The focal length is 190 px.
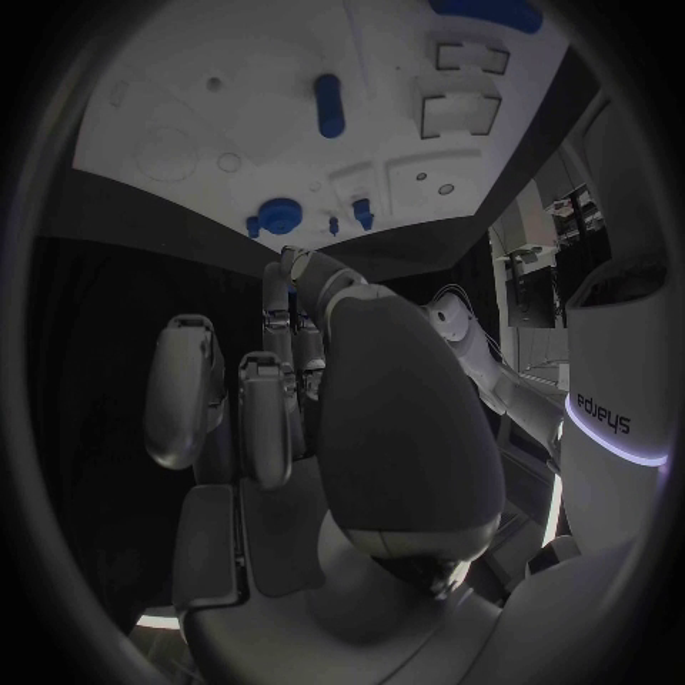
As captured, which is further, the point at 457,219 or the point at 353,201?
the point at 457,219

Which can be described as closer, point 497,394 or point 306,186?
point 306,186

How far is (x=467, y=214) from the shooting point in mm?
278

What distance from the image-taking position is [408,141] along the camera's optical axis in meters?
0.144

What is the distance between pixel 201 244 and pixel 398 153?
30.5 centimetres

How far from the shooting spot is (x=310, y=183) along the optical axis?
7.52 inches

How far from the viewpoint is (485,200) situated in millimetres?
230

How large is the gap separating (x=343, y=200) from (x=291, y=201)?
0.066 m

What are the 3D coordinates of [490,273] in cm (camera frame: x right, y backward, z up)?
(120.4, -120.4, 43.5)

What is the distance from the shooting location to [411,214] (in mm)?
278

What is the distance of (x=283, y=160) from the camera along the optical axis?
14.9 cm

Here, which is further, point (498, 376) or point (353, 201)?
point (498, 376)

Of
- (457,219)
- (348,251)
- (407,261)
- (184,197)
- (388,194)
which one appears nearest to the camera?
(184,197)

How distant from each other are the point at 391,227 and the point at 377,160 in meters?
0.165

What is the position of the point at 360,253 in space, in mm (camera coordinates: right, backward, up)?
(52, -433, 167)

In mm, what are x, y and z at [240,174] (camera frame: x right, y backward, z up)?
(-99, -152, 136)

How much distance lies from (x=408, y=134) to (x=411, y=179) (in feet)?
0.191

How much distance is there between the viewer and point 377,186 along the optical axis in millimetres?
206

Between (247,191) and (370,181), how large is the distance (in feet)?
0.472

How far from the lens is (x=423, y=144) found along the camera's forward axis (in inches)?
5.73

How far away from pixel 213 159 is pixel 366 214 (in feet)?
0.612

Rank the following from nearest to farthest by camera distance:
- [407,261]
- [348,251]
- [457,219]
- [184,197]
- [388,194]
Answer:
[184,197], [388,194], [457,219], [348,251], [407,261]

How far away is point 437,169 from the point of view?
170 millimetres
